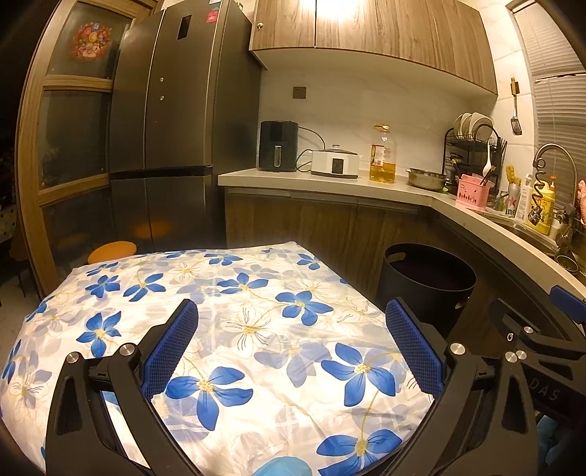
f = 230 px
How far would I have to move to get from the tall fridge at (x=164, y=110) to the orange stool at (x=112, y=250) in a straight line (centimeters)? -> approximately 75.2 centimeters
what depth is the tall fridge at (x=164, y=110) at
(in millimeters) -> approximately 780 millimeters
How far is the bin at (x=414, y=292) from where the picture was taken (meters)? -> approximately 0.354 meters
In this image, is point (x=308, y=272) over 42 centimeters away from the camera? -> yes
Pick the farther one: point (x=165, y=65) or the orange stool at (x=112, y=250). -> the orange stool at (x=112, y=250)
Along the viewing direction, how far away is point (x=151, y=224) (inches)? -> approximately 39.5 inches
